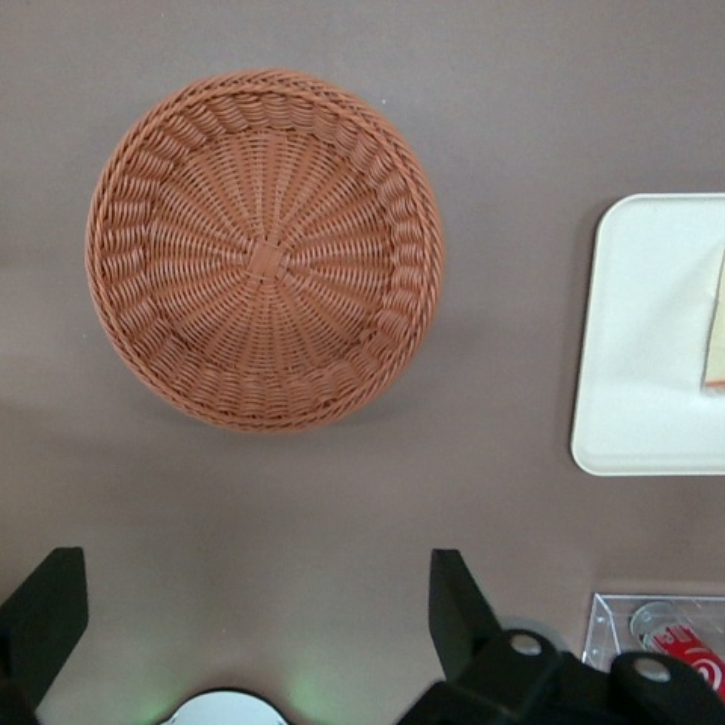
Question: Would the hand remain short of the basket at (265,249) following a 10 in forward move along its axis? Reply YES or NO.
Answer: YES

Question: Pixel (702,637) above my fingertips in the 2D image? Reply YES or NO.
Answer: NO

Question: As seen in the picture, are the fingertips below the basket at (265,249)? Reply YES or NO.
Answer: YES

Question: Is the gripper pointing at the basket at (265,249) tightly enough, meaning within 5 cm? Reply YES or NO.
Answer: NO

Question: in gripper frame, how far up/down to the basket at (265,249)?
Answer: up: 3.9 in

